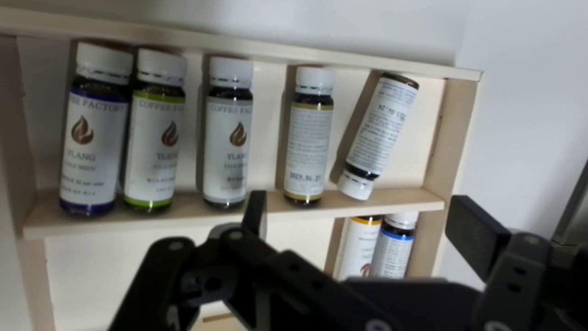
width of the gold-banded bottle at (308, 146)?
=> Around 2.4 centimeters
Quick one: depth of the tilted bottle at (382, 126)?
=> Around 20.2 centimeters
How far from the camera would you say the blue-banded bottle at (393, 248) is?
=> Around 23.4 centimeters
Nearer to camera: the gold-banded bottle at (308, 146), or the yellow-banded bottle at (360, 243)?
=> The gold-banded bottle
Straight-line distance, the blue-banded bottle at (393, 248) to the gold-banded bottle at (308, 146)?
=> Around 10.2 centimeters
